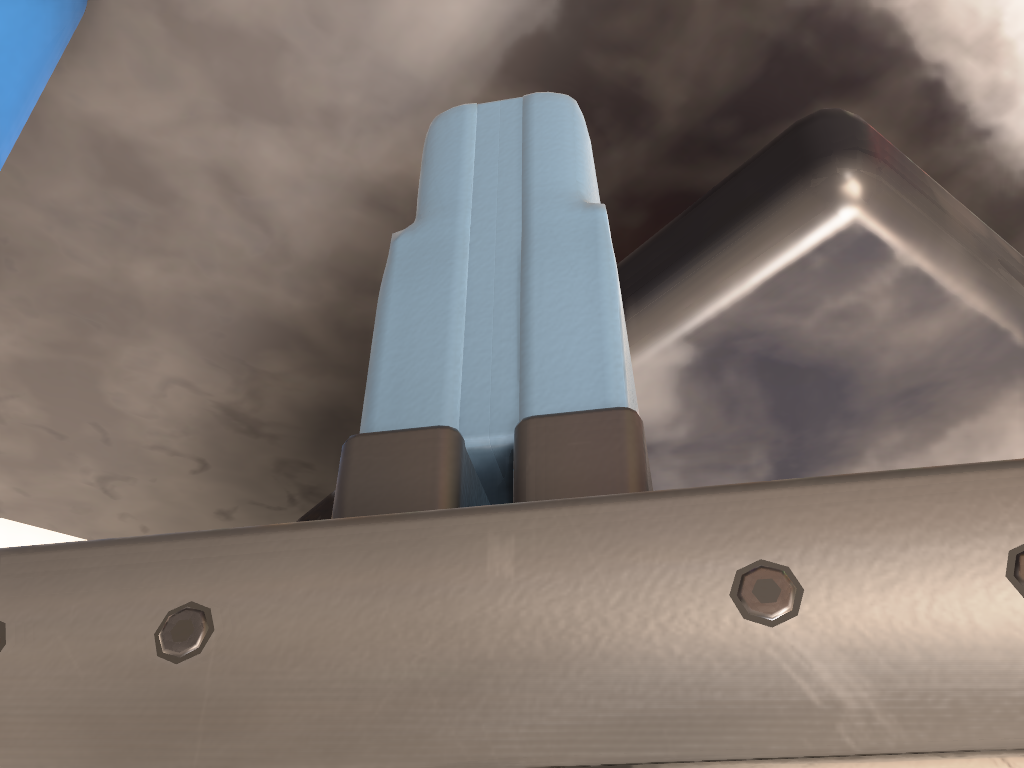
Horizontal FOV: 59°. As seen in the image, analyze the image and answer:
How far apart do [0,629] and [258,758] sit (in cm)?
2.6

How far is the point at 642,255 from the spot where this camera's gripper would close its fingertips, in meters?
0.13

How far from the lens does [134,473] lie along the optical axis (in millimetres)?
505

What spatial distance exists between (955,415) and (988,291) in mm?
52

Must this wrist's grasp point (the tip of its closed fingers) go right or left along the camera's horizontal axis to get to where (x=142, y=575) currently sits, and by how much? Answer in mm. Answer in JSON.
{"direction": "left", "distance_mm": 32}

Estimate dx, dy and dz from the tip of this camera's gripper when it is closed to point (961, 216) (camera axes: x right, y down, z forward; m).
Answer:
(0.111, -0.017, 0.099)

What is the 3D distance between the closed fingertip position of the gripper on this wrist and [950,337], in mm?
160

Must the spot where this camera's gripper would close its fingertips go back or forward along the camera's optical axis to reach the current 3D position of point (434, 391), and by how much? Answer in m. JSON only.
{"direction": "back", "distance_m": 0.043}

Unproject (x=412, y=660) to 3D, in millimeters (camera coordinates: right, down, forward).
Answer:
(-7, 20, 64)

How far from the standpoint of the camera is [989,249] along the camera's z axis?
230 millimetres

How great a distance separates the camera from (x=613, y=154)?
324 millimetres

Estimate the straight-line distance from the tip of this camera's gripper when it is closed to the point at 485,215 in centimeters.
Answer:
2.9

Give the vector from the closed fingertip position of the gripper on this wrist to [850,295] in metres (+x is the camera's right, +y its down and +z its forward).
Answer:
(0.083, 0.003, 0.099)

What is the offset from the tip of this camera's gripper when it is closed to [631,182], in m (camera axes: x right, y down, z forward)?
(0.042, -0.049, 0.205)

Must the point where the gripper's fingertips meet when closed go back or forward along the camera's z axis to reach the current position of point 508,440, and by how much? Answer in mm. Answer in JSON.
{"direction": "back", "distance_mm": 46}

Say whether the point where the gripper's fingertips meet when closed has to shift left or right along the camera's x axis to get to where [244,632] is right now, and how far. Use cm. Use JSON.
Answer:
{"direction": "left", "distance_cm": 2.2}

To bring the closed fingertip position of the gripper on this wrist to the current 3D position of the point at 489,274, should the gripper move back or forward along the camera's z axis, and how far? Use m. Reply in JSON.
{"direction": "back", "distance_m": 0.033}

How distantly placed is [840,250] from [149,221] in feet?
0.85

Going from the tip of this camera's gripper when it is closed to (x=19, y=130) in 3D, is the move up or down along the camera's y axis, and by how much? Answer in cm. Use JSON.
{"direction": "up", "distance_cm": 4.2}

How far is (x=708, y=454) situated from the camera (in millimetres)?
289
